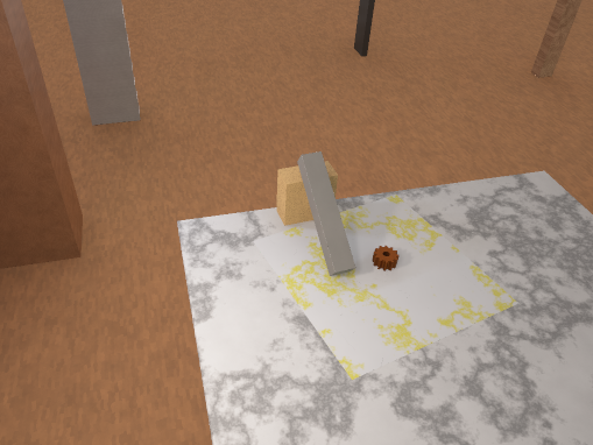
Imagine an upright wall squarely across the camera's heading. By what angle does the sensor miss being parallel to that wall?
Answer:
40°
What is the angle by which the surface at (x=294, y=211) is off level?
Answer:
90°
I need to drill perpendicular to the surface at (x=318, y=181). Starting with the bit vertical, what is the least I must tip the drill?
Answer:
34°
